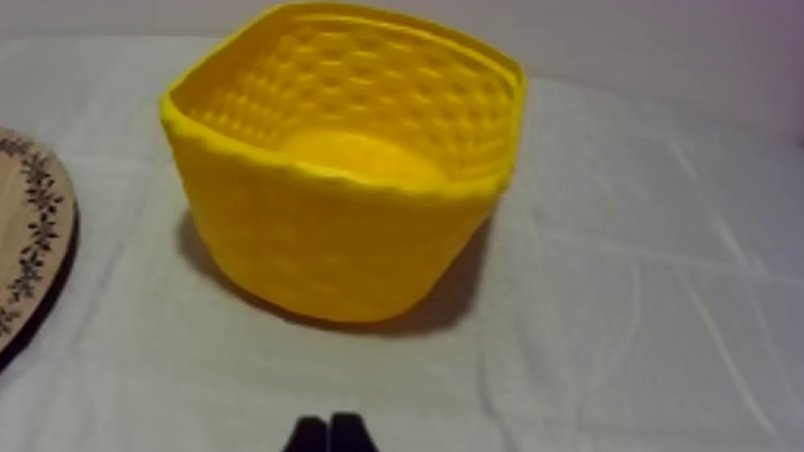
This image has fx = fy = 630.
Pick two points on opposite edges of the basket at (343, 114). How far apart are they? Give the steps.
True size ≈ 15.9 cm
Edge pixels: (165, 127), (500, 194)
Apparent size = √((500 - 165)² + (194 - 127)²) = 342 px
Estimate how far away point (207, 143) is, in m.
0.269
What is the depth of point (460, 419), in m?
0.308
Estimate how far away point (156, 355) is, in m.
0.312
